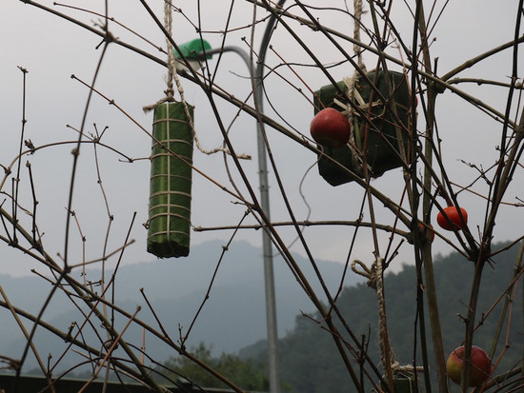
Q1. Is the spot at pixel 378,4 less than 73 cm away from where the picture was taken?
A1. no

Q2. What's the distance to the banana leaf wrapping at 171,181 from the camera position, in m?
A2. Its depth is about 1.727 m.

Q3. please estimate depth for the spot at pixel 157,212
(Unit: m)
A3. Approximately 1.713 m.

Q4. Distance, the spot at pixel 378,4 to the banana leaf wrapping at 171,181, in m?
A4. Just about 0.468 m.

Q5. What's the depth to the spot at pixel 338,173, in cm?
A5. 166.6 cm.

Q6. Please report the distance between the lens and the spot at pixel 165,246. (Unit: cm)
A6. It's 168.4 cm away.

